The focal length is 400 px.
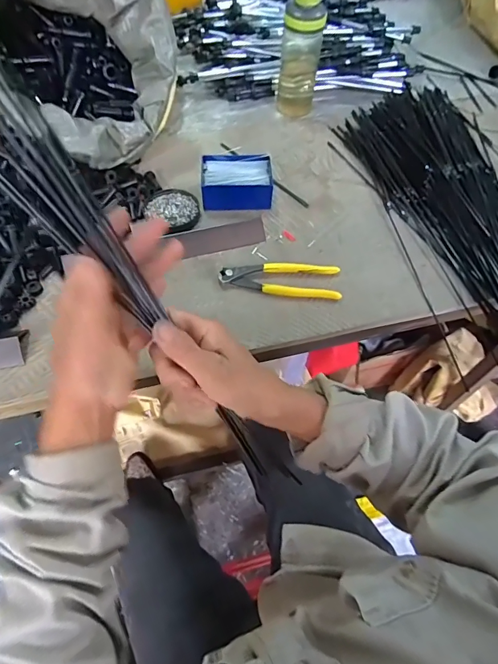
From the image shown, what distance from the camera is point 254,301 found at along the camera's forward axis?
53.4 cm

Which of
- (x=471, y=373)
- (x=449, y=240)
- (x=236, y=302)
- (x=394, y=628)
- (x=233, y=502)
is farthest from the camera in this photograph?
(x=233, y=502)

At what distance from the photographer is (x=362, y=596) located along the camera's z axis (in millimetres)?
282

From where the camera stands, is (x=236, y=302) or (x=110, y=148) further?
(x=110, y=148)

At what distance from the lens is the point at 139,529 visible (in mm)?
569

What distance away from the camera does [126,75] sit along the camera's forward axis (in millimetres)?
681

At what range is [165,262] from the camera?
1.074 ft

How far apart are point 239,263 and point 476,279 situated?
33.0 cm

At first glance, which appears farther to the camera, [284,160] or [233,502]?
[233,502]

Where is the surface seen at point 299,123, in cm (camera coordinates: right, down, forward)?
(9.9, -40.7, 77.7)

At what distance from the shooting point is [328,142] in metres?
0.751

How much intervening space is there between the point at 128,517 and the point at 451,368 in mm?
876

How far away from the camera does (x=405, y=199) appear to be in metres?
0.644

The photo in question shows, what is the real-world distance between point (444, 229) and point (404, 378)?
689 mm

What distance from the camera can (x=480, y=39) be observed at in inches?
39.30

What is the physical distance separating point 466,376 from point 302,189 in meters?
0.733

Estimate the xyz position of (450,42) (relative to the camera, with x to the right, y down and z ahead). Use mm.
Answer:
(531, -760, 1047)

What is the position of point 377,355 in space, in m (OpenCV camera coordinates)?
(0.374, 0.067, 1.159)

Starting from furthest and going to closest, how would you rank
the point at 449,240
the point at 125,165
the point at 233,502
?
1. the point at 233,502
2. the point at 125,165
3. the point at 449,240

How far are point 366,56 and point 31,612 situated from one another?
986 mm

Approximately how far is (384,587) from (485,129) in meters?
0.874

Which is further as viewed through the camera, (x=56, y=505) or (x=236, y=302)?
(x=236, y=302)

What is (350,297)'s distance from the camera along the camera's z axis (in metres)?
0.542
